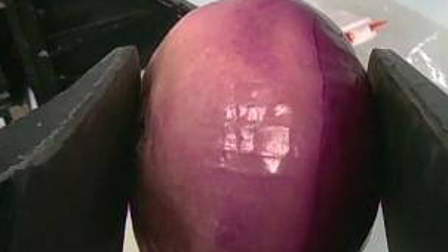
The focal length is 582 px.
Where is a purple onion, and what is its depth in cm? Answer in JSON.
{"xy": [255, 156], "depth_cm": 11.0}
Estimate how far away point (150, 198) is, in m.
0.121
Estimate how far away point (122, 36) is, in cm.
23.7
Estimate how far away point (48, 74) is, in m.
0.229
